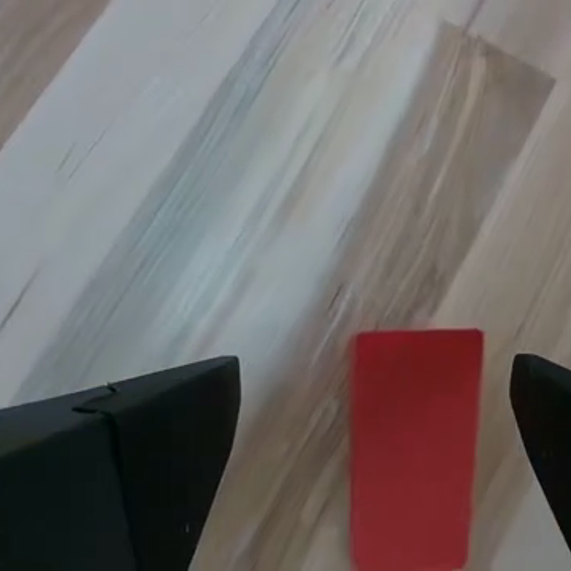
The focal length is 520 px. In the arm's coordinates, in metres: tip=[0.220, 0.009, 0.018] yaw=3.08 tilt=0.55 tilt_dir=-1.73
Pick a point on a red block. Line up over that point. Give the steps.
Red block: at (414, 386)
Going straight down, the gripper lands at: (361, 383)
Gap right in the picture ≈ 0.014 m
Gap up in the picture ≈ -0.001 m
Picture right, in the arm's axes = (cos(yaw), sin(yaw)) = (cos(3.08), sin(3.08)) = (-0.998, 0.062)
Picture up, in the arm's axes = (-sin(yaw), cos(yaw)) = (-0.062, -0.998)
Move = gap right · picture right + gap up · picture up = 0.014 · (-0.998, 0.062) + (-0.001) · (-0.062, -0.998) = (-0.014, 0.002) m
New position = tip + move = (0.220, 0.009) + (-0.014, 0.002) = (0.206, 0.011) m
Length of the move = √((-0.014)² + 0.002²) = 0.014 m
Lined up before moving (within 0.02 m)? 0.014 < 0.02, so yes
